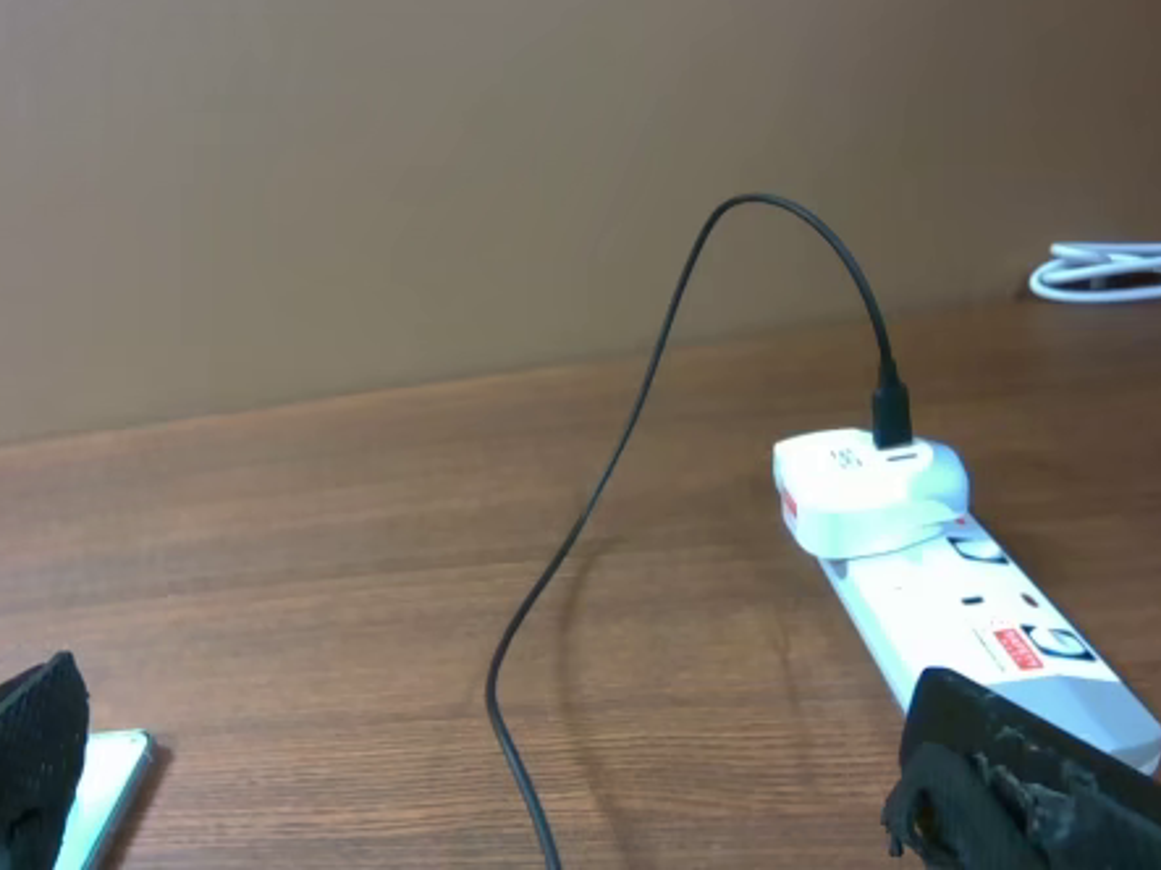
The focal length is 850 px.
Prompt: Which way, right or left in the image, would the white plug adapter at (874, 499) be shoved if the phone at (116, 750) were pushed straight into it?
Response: right

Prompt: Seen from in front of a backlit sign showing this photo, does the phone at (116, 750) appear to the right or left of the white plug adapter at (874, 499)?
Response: left

